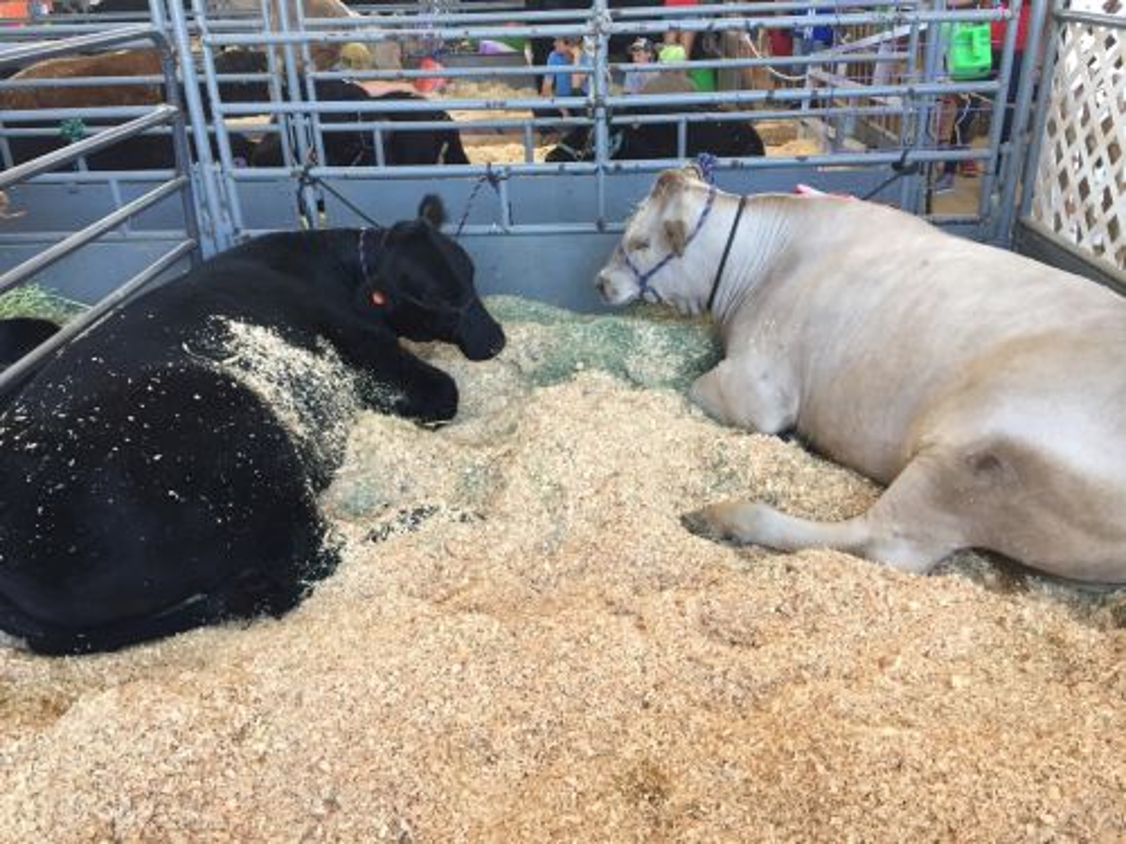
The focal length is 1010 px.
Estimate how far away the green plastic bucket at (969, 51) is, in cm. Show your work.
Opposite edges: (969, 22), (969, 80)
Actual span ≈ 27.8 cm
Span in the image = 80 - 22 = 58 px
Distance = focal length · actual span / span in the image = 1010 · 27.8 / 58 = 484.1 cm
